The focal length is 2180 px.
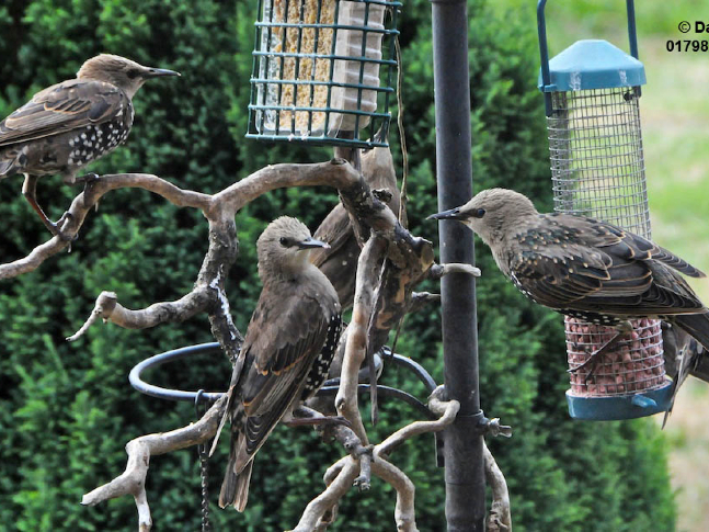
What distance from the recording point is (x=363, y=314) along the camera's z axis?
16.3ft

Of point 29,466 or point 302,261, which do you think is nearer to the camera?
point 302,261

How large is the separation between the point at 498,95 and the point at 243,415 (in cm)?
295

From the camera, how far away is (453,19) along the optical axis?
17.7ft

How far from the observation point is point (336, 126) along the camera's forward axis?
19.6ft

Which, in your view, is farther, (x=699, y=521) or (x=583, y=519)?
(x=699, y=521)

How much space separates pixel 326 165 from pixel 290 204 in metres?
2.80

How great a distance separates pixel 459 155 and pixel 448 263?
0.29 m

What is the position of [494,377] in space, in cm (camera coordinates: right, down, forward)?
(51, 41, 799)

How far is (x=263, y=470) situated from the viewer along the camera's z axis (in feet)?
26.2

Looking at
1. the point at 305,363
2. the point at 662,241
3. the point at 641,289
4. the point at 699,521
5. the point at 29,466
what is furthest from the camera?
the point at 662,241

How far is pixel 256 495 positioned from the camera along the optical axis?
26.2 feet

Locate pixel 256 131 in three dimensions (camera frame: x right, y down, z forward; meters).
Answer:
(-0.29, -0.40, 6.50)

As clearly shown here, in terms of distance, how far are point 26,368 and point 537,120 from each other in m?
2.16

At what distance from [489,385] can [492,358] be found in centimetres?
14

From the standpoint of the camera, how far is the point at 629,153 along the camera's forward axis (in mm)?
7497

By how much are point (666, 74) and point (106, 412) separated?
701 inches

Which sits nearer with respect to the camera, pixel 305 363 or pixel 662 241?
pixel 305 363

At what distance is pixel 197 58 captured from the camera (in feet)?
26.5

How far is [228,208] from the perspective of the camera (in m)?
4.99

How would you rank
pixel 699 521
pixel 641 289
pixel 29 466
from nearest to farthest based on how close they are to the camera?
pixel 641 289 → pixel 29 466 → pixel 699 521

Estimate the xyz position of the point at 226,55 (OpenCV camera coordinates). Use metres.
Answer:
(-0.48, -0.78, 8.11)

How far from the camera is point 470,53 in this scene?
8047 mm
